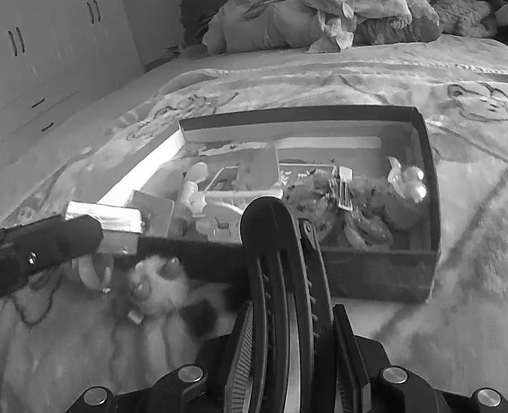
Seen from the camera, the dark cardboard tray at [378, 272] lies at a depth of 6.0 in.
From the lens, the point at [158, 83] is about 47.0 in away.
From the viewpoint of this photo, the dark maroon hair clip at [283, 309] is 4.1 in away.
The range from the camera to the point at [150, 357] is 6.8 in.
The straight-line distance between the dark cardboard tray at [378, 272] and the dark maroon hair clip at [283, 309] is 2.8 in.
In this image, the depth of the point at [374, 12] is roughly 36.7 in.
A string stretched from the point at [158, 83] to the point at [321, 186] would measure 46.4 in.
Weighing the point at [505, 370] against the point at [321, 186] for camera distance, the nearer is the point at [505, 370].
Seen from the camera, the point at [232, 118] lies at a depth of 15.3 in.
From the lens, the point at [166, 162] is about 15.6 in away.
